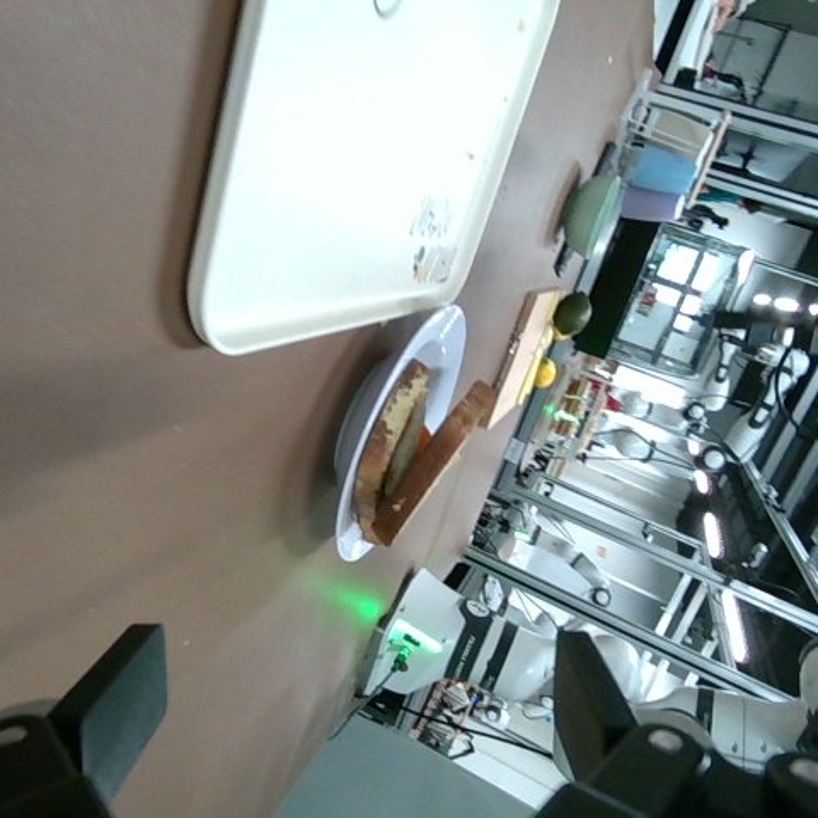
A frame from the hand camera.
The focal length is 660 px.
On screen, must the plate at 438,341 move down or up to reach the slice at 430,464? Answer: Down
The gripper should line up with the plate at 438,341; which way should it move sideways? Answer: Right
moving the slice at 430,464 right: does that increase its distance from the gripper? True or false? Answer: True
Would going 6 inches forward take the gripper's fingertips beyond the slice at 430,464? True or false? Answer: False
